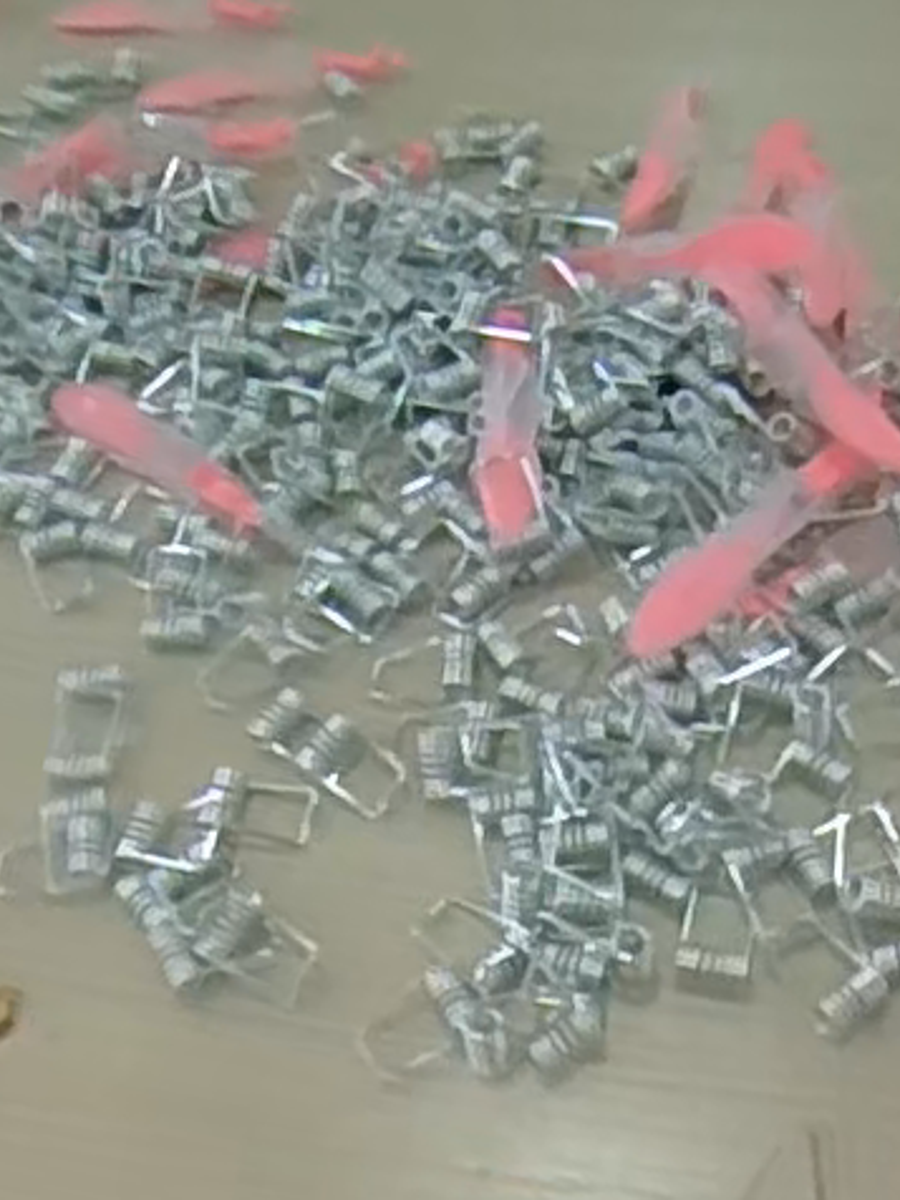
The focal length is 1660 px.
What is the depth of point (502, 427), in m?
0.38
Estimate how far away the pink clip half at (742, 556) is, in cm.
36.0
